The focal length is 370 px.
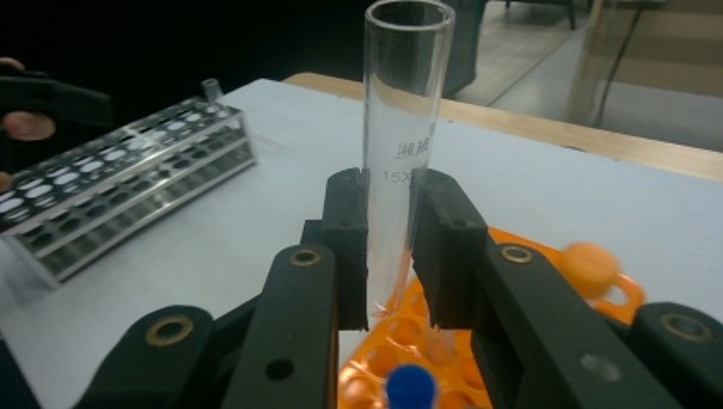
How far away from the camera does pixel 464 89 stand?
2224 millimetres

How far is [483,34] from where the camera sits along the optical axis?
120.28 inches

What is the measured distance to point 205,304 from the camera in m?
0.307

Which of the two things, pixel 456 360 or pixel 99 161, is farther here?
pixel 99 161

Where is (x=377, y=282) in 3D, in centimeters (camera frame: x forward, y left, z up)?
(10.2, -0.5, -2.1)

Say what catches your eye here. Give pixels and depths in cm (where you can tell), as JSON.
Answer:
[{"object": "clear uncapped glass tube", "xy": [401, 154]}, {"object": "metal rack", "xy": [120, 196], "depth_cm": 36.5}]

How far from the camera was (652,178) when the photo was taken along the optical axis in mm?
375

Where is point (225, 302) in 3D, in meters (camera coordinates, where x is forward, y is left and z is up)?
(0.307, 0.112, -0.082)

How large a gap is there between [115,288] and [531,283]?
37.0cm

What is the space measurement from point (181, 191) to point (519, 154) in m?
0.384

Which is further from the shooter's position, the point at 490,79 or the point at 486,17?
the point at 486,17

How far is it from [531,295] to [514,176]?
0.368 meters

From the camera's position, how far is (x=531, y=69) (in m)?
2.389

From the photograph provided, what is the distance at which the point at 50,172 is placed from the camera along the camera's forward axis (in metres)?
0.359

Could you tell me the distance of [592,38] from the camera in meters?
1.317

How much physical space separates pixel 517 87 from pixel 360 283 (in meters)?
2.415

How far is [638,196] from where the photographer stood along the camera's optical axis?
35.5 centimetres

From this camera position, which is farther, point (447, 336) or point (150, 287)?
point (150, 287)
